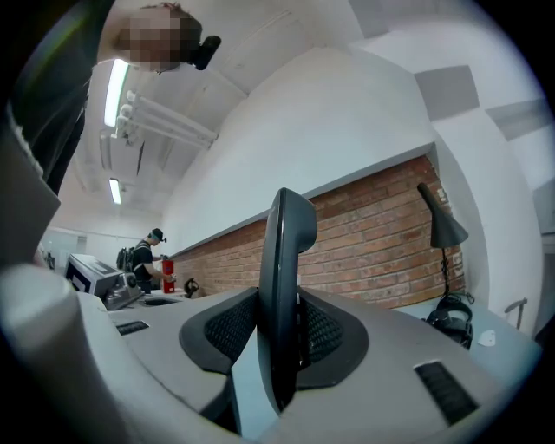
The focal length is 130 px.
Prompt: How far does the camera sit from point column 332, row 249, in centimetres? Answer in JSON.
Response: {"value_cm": 68.2}

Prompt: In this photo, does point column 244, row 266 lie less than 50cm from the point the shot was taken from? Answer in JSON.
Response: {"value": false}

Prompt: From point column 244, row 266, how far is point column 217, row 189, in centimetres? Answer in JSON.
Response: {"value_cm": 83.5}

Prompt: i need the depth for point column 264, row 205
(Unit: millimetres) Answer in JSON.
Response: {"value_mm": 842}

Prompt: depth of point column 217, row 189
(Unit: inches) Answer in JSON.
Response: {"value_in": 50.8}

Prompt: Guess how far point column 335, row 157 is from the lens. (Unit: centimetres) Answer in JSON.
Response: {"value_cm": 59.5}

